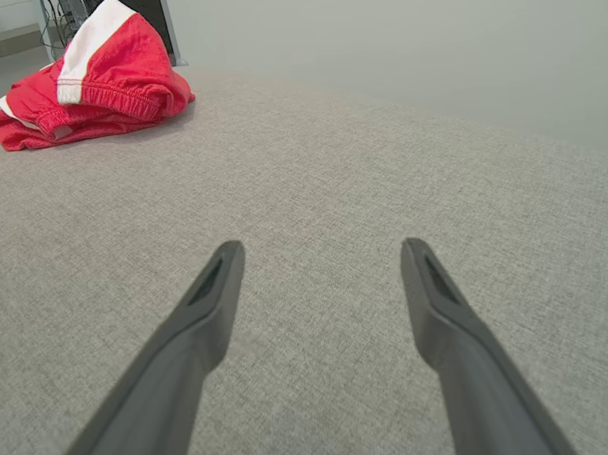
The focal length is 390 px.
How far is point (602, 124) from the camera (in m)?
0.468
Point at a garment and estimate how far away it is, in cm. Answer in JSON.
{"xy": [92, 79], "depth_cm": 30.1}
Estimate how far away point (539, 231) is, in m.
0.200
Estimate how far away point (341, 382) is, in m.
0.142
